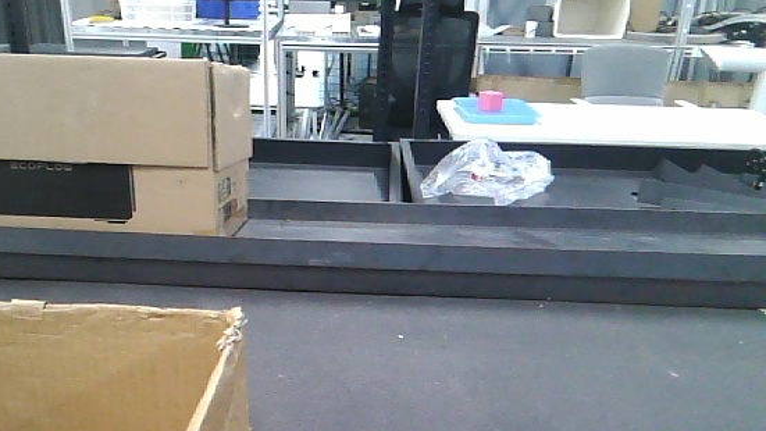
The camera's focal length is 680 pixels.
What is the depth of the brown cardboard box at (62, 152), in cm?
86.3
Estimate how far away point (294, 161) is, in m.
1.703
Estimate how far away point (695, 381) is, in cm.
73.9
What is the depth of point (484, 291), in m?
0.906
